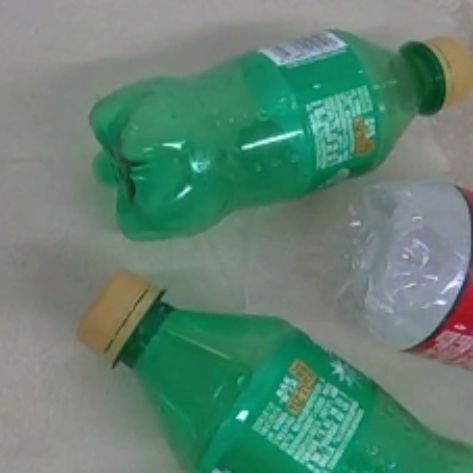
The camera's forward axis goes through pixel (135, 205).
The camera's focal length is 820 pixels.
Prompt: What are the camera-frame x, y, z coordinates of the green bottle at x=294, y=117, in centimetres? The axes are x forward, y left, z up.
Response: (29.6, -5.8, 3.2)

